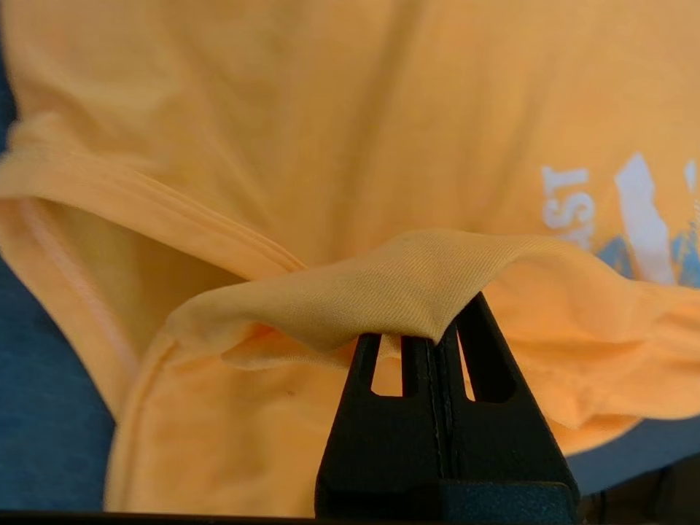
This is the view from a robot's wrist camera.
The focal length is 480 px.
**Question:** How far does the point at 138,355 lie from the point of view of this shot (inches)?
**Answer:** 5.5 inches.

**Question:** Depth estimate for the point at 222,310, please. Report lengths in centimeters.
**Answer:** 11.4 centimeters.

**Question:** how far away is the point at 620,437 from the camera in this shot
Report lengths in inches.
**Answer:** 10.3 inches.

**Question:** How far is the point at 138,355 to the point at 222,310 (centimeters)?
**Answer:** 4.2 centimeters.

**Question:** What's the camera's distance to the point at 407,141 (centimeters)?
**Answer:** 16.5 centimeters.

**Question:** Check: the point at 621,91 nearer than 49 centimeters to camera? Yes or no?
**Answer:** Yes.

